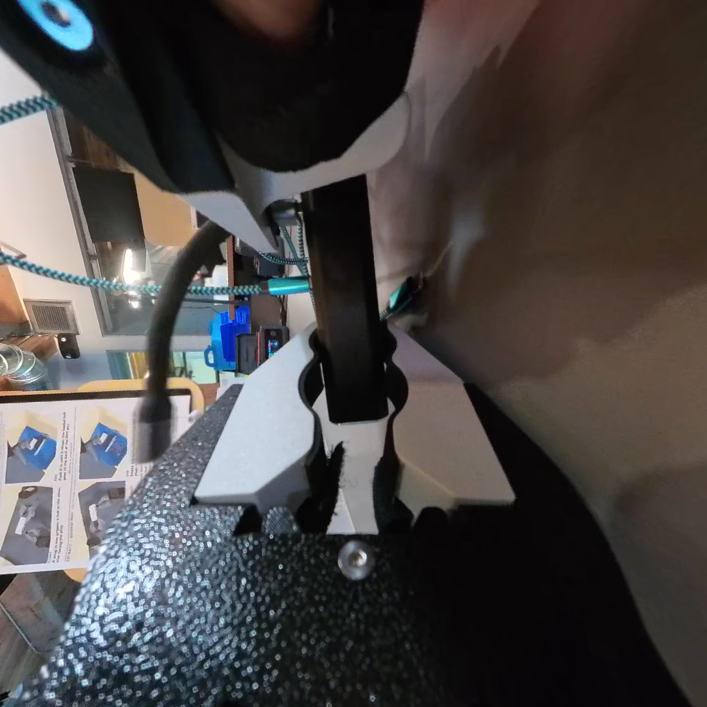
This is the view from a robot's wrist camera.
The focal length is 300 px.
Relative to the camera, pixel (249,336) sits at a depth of 0.556 meters.
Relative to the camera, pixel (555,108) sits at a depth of 0.075 meters.
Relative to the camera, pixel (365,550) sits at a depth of 0.052 meters.
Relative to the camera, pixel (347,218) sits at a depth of 0.101 meters.
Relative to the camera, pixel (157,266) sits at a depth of 2.086 meters.
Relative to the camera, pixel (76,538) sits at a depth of 0.508 meters.
